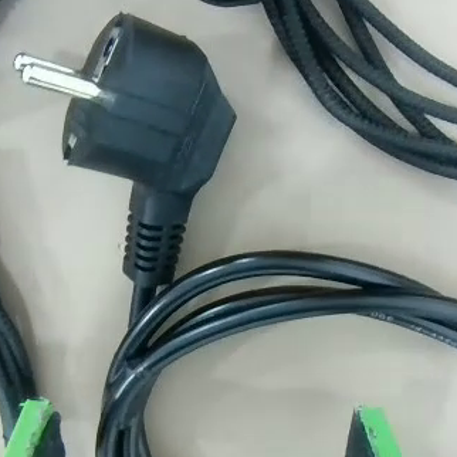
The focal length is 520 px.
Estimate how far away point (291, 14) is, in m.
0.121
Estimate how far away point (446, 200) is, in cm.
14.7
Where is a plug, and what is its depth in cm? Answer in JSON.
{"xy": [151, 117], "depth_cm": 10.6}
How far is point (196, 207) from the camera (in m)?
0.144
